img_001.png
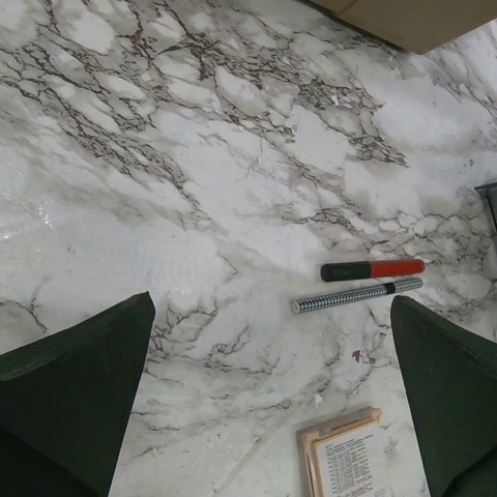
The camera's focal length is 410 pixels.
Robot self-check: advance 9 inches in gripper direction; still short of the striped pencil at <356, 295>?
No
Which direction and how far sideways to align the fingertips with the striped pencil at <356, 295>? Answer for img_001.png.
Right 2.2 inches
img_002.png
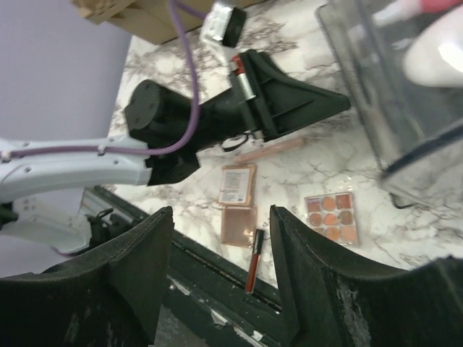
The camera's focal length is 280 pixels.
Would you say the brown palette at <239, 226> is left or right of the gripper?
Right
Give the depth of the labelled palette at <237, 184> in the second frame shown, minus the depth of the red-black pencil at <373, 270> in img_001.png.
6.8 inches
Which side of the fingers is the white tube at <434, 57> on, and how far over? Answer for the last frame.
Right 6.6 inches
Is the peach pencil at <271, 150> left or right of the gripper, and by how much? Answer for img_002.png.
Right 2.7 inches
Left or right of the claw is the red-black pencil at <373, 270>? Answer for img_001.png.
Right
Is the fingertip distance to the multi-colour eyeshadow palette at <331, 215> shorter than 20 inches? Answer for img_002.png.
Yes
